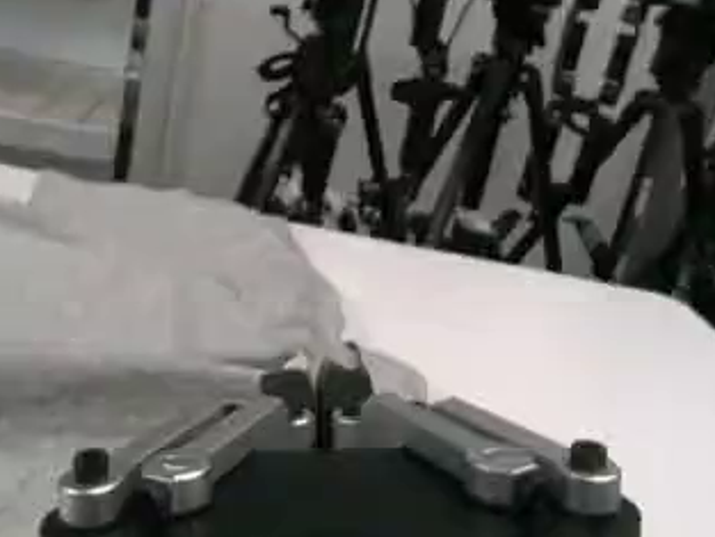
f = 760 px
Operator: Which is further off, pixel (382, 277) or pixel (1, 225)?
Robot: Pixel (382, 277), by depth.
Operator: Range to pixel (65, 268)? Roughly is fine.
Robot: That's 0.42 meters.
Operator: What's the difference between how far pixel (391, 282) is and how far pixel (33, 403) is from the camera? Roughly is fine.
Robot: Pixel (391, 282) sits 0.23 meters further back.
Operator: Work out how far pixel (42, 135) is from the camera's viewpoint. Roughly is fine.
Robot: I'd say 0.90 meters.
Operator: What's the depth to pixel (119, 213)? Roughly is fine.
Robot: That's 0.50 meters.
